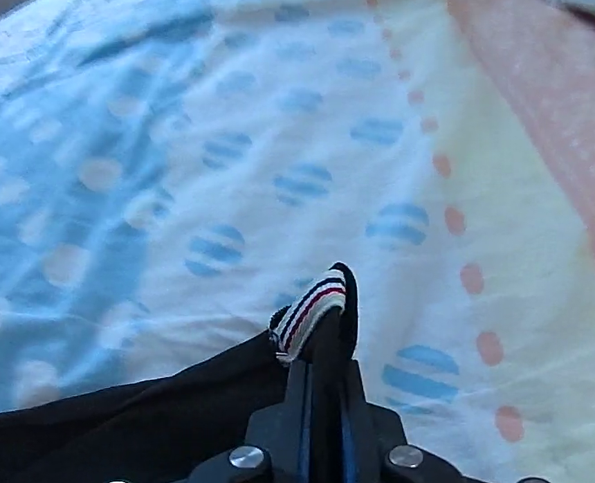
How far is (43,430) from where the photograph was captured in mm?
157

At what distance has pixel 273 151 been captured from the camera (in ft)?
0.795

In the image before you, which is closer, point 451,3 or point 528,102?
point 528,102

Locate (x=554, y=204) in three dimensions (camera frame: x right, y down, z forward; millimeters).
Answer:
(130, -20, 186)

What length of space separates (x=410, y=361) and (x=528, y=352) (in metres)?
0.049

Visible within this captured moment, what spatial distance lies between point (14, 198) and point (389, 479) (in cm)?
31.3

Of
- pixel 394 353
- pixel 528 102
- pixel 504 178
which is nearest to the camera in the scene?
pixel 394 353

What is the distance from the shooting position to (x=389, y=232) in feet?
0.636

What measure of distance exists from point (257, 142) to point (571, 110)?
20.4cm

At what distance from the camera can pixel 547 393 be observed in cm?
13.6

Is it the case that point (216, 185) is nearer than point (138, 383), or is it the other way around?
point (138, 383)

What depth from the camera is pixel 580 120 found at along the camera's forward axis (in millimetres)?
218

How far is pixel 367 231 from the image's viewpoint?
196 millimetres

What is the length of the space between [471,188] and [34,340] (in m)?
0.240

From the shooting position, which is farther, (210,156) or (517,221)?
(210,156)

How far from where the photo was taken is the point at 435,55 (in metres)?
0.279

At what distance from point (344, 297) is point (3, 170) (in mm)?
326

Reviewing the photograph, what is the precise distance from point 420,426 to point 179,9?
50.4 cm

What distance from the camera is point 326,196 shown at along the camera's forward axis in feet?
0.703

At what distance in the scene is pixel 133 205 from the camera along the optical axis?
0.770ft

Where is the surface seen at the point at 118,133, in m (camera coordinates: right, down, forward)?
(-0.132, -0.081, 0.287)

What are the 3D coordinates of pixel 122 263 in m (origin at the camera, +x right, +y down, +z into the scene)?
(-0.093, 0.011, 0.210)

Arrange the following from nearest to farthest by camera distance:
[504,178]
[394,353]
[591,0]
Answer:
[394,353] → [504,178] → [591,0]
